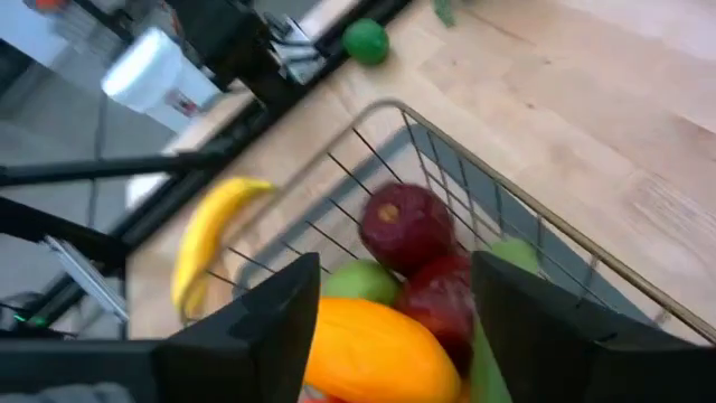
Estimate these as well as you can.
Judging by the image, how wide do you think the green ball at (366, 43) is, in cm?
6.0
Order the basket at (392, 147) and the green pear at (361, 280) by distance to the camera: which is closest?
green pear
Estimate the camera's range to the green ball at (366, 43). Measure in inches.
17.6
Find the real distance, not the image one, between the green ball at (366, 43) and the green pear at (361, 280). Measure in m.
0.311
